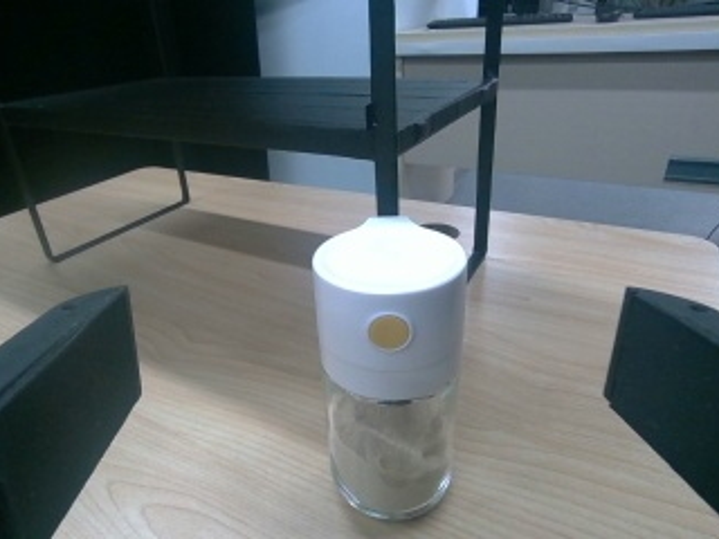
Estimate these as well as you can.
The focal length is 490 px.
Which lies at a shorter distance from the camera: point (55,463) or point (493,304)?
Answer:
point (55,463)
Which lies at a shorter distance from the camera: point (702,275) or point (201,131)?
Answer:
point (201,131)
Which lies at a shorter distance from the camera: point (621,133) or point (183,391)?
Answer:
point (183,391)
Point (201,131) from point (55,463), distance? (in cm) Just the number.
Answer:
32.5
